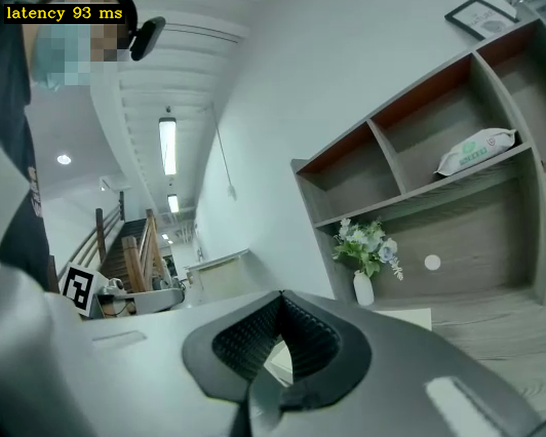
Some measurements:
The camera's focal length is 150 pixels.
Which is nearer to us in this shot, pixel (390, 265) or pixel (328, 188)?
pixel (390, 265)
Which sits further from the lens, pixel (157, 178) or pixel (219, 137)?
pixel (157, 178)
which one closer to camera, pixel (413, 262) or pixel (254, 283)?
pixel (413, 262)
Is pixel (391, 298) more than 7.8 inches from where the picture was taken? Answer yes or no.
Yes
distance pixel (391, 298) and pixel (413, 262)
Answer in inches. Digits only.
6.2
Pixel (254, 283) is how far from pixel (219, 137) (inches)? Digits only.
64.5
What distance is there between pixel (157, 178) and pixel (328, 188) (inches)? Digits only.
138.5
